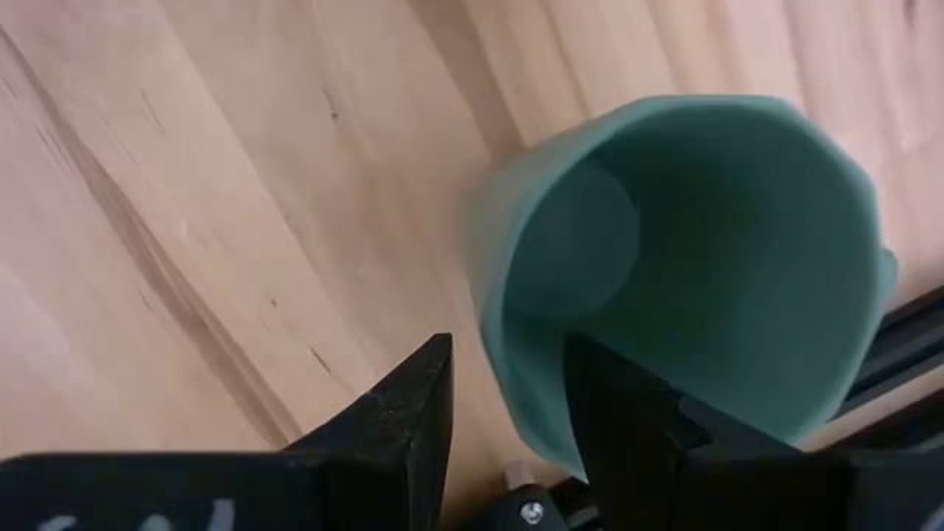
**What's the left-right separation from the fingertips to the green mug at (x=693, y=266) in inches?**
Around 2.5 inches right.

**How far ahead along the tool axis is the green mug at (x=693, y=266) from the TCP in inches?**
The green mug at (x=693, y=266) is 2.1 inches ahead.

